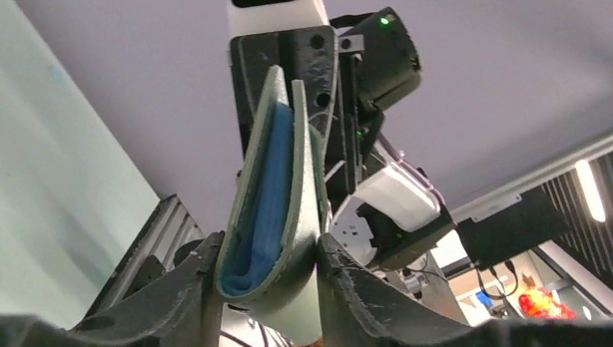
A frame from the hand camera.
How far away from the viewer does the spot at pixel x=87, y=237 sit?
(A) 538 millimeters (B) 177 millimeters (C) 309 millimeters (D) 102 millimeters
(A) 538 millimeters
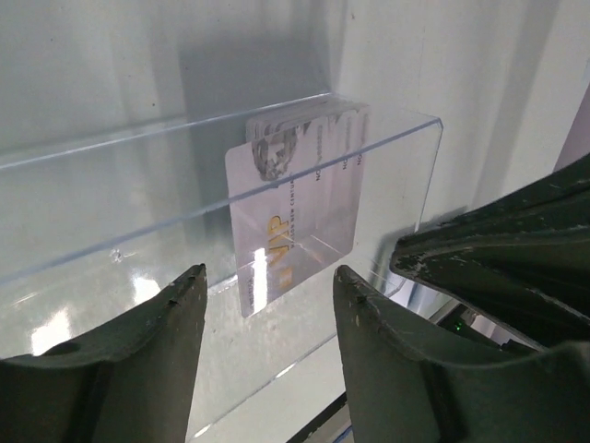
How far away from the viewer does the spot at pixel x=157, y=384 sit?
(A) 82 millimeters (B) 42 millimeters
(A) 82 millimeters
